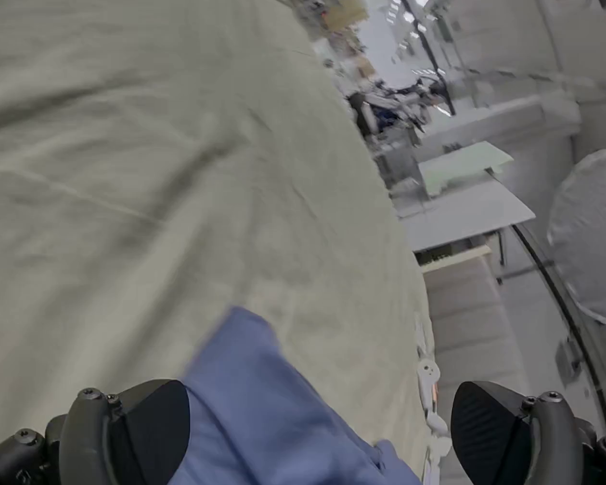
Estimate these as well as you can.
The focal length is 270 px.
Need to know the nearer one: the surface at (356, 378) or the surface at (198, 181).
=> the surface at (198, 181)
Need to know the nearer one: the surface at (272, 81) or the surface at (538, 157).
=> the surface at (272, 81)
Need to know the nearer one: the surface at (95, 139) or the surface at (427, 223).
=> the surface at (95, 139)
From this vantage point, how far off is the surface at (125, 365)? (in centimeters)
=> roughly 10.4 centimeters
